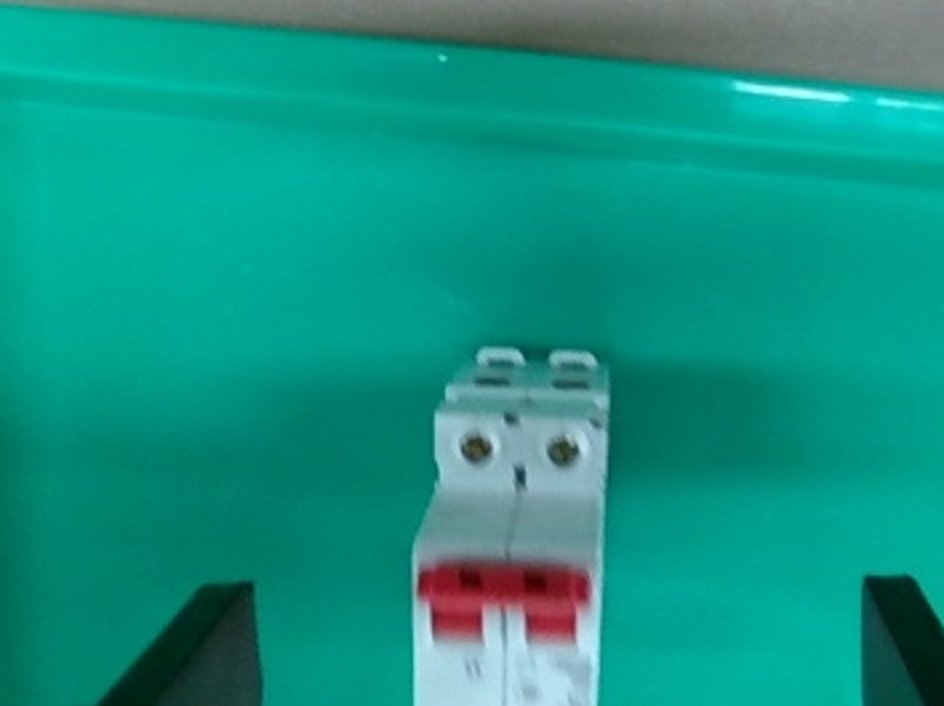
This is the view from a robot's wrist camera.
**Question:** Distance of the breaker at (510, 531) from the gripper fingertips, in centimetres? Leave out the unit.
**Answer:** 3.6

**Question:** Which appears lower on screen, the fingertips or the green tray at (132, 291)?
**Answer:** the fingertips

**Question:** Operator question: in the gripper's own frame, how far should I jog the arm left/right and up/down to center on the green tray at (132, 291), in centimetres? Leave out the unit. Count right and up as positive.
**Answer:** (-10.9, 3.3)

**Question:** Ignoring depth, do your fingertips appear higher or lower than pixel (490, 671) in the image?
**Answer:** higher

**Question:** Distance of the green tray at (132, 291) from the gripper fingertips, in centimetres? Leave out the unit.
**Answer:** 14.6

